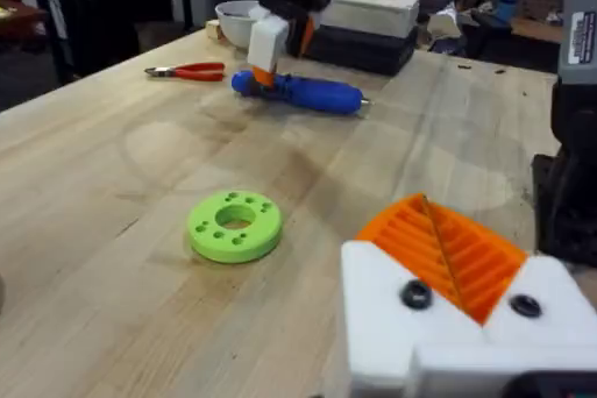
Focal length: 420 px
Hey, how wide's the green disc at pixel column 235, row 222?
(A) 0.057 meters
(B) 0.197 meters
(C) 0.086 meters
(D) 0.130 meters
(C) 0.086 meters
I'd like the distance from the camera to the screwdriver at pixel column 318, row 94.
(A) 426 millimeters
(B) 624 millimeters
(B) 624 millimeters
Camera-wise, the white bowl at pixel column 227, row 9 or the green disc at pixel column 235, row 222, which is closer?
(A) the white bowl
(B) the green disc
(B) the green disc
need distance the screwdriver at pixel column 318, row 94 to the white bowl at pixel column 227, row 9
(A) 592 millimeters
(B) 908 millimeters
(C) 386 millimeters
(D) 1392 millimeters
(C) 386 millimeters
